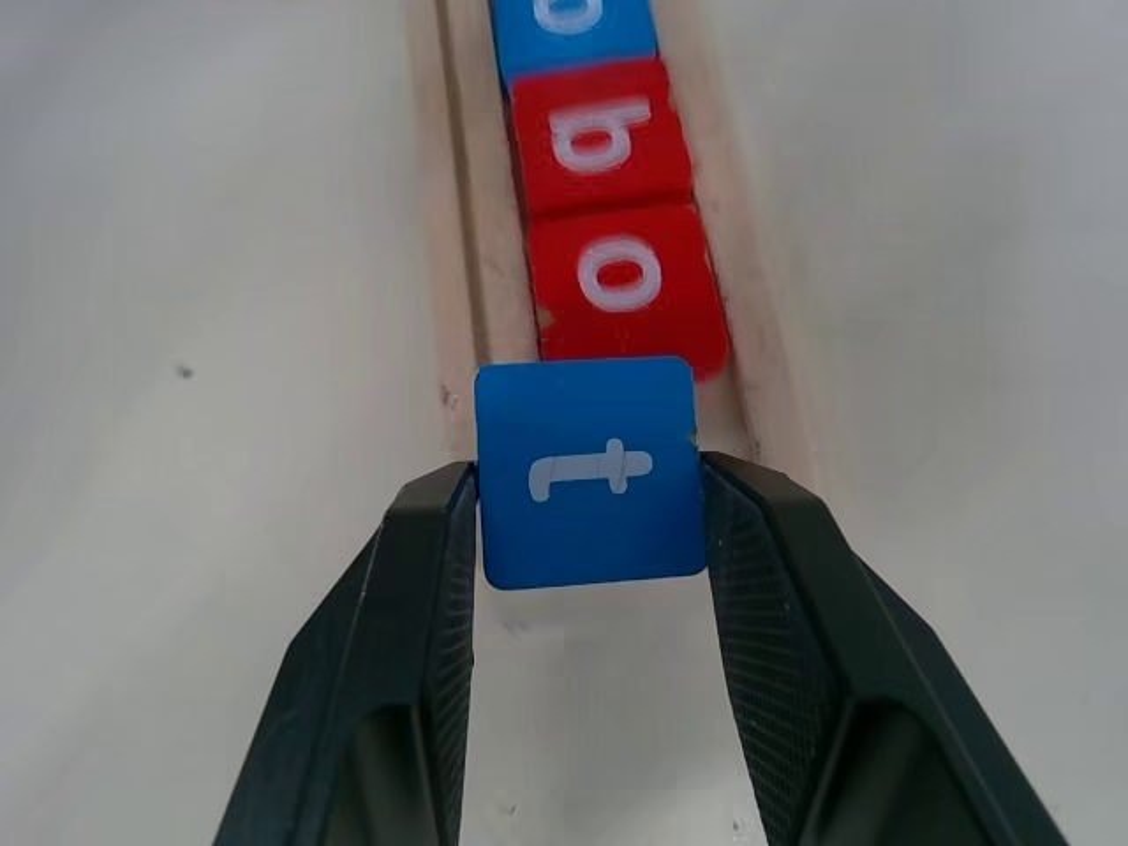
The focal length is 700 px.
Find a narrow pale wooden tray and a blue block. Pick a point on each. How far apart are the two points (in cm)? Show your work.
Narrow pale wooden tray: pixel (749, 415), depth: about 12.0 cm
Blue block: pixel (589, 467), depth: about 9.5 cm
Difference in the image plane: about 3.0 cm
Depth difference = 12.0 - 9.5 = 2.5 cm
Distance = sqrt(difference in the image plane^2 + depth difference^2) = sqrt(3.0^2 + 2.5^2) = 3.9 cm
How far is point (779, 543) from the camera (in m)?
0.07
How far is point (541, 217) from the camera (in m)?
0.12
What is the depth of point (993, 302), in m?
0.13
